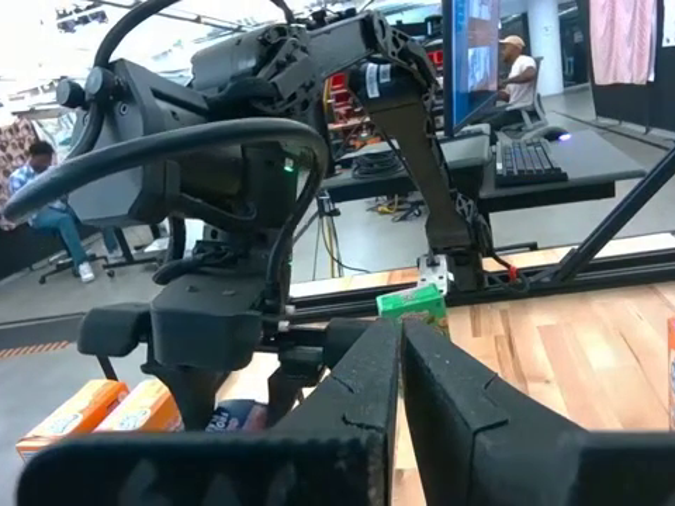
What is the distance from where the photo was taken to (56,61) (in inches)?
202.36

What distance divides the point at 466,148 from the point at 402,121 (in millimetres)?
720

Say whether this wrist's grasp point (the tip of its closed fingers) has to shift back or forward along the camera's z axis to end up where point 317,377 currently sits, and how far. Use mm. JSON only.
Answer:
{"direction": "forward", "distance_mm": 164}

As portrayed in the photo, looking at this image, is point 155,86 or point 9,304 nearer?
point 155,86

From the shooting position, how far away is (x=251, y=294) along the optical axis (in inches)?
9.57

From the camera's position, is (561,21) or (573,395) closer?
(573,395)

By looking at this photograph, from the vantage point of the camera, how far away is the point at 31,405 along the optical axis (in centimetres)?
248.3

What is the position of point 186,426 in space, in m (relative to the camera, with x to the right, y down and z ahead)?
(-0.096, 0.111, 0.293)

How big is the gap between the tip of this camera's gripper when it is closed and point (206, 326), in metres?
0.138

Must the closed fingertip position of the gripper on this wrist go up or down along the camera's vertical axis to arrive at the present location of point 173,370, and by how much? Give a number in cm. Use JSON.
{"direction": "down", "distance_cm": 4.8}

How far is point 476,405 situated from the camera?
0.208 feet

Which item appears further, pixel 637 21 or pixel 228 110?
pixel 637 21

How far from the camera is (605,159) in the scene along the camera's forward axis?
1.081m

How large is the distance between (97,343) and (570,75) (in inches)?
221.60

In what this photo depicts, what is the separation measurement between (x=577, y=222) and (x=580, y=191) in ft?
7.004

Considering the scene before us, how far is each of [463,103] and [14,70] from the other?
5.700m

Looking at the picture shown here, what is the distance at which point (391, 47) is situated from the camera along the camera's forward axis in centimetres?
44.2

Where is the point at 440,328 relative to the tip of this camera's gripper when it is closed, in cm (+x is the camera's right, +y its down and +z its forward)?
(10.5, 6.7, 41.5)

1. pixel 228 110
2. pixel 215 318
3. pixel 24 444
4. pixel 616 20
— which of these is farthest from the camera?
pixel 616 20

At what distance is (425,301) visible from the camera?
50.7 cm

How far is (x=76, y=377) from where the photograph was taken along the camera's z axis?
266.4cm

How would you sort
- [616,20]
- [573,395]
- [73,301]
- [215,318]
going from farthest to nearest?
[616,20] > [73,301] > [573,395] > [215,318]

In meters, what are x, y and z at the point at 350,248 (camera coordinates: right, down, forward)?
(0.107, -0.037, 3.524)

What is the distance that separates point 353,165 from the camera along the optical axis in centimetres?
123.1

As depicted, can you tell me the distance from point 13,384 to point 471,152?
2.990m

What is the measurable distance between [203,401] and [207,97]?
18.4 cm

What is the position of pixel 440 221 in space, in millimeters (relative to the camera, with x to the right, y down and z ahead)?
(148, -45, 646)
